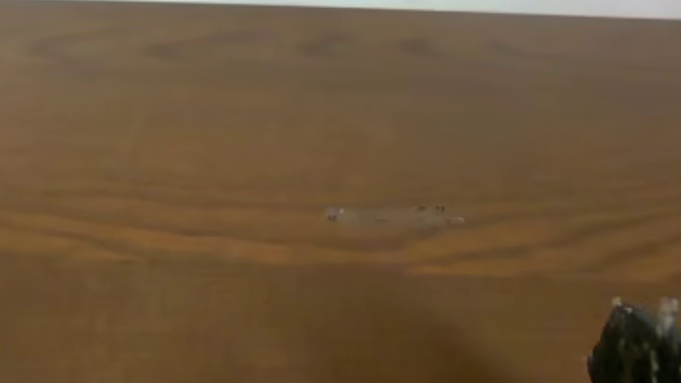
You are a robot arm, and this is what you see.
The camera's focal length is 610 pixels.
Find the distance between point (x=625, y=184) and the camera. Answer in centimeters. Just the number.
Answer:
41.2
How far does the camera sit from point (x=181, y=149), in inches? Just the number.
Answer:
15.9
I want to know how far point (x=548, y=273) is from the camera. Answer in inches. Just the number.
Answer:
13.6
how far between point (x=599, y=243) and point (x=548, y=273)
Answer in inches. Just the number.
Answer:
1.8
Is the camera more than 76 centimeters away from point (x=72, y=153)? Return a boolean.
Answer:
False
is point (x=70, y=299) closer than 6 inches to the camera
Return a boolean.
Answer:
False
